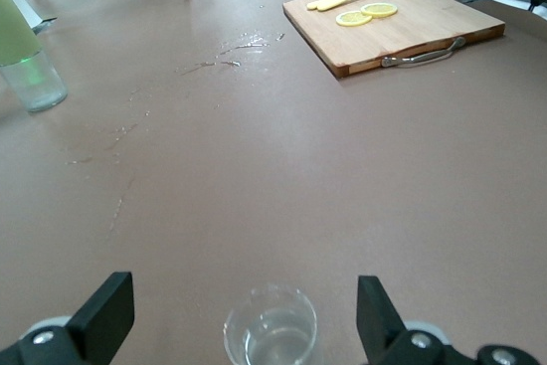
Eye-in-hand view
left/right shift for the cup at (270, 332) = 0.9 cm right
fingertips to the cup at (270, 332) along approach axis = 8.1 cm
the cup at (270, 332) up/down from approach axis (gripper frame) = 7.5 cm down
